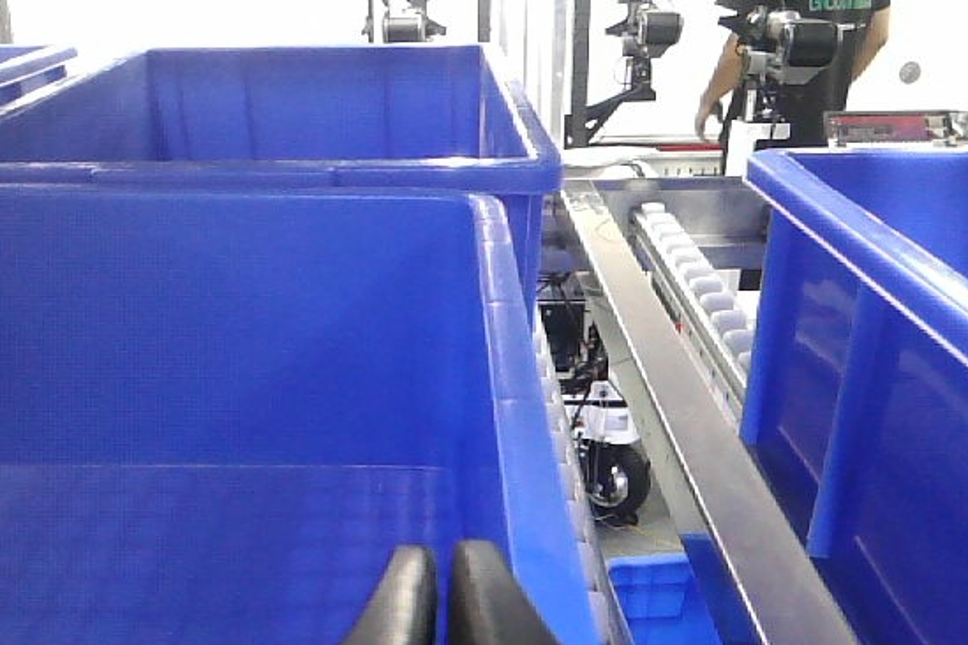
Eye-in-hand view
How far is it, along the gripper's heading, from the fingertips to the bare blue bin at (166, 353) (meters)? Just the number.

0.327

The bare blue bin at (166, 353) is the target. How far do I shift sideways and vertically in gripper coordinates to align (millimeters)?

left by 139 and down by 79

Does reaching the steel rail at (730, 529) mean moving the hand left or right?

right

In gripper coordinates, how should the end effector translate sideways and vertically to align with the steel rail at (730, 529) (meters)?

right by 0.133 and down by 0.135

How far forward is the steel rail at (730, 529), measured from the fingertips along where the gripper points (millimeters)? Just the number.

240

